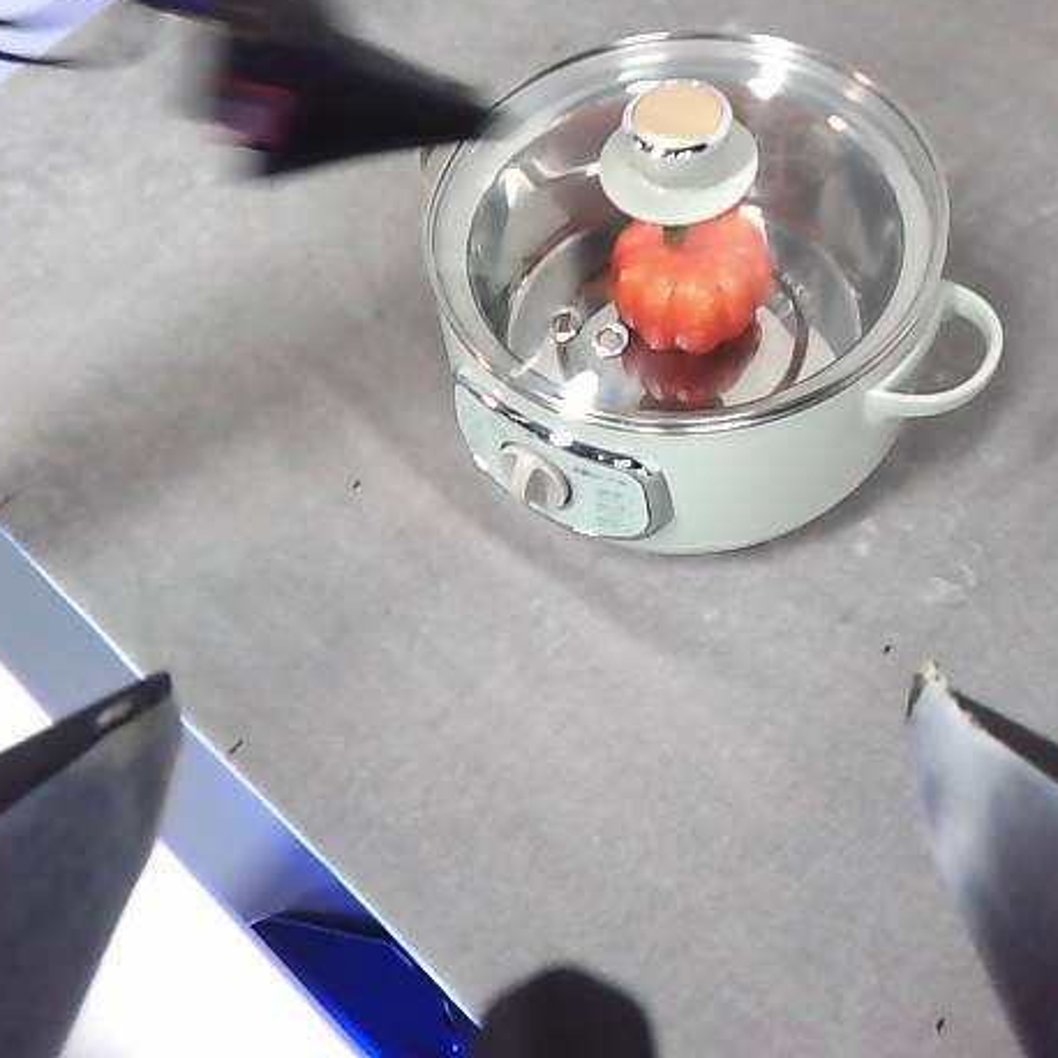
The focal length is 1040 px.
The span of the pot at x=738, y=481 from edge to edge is 9.4 inches.
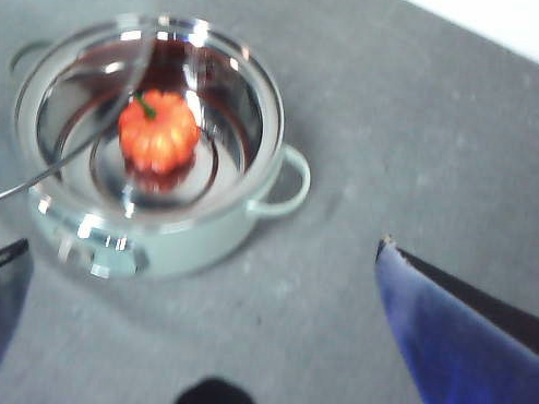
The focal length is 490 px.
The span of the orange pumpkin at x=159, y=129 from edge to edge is 2.9 inches.
